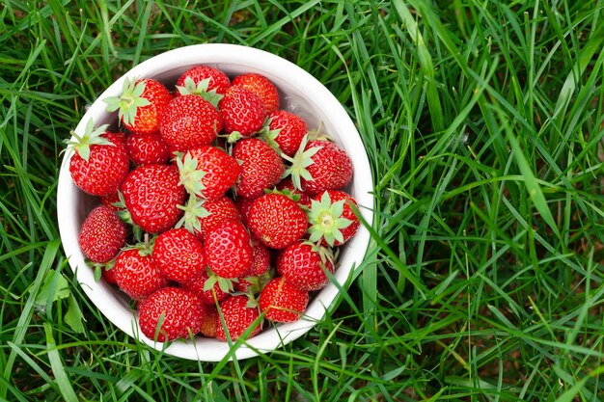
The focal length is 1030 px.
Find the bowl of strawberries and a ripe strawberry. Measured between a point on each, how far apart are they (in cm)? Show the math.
Bowl of strawberries: at (216, 201), depth ~ 49.5 cm
Ripe strawberry: at (98, 160), depth ~ 49.2 cm
Offset across the image ~ 5.9 cm
Depth offset = 49.5 - 49.2 = 0.3 cm
Straight-line distance = sqrt(offset across the image**2 + depth offset**2) = sqrt(5.9**2 + 0.3**2) = 5.9 cm
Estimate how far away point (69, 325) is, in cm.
53.7
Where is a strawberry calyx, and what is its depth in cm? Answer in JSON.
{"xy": [327, 220], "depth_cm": 49.8}
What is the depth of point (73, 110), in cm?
57.2
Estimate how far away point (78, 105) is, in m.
0.575
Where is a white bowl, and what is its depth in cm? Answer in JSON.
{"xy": [291, 99], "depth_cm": 54.3}
